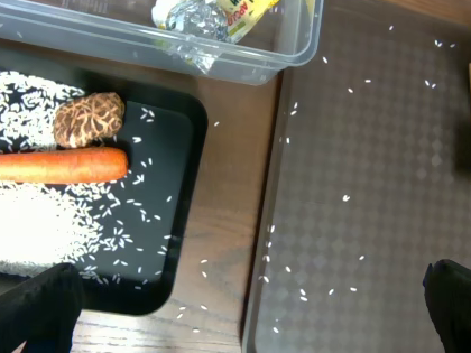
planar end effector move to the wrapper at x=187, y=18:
Left 57 mm, up 38 mm
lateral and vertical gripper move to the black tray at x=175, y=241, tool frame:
Left 72 mm, down 145 mm
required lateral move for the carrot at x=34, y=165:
Left
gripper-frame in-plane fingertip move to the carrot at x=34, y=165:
Left 179 mm, down 67 mm
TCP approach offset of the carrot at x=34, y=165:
188 mm
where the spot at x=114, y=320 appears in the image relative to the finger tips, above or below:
Below
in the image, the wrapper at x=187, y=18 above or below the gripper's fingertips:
Above
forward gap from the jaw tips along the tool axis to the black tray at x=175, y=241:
188 mm
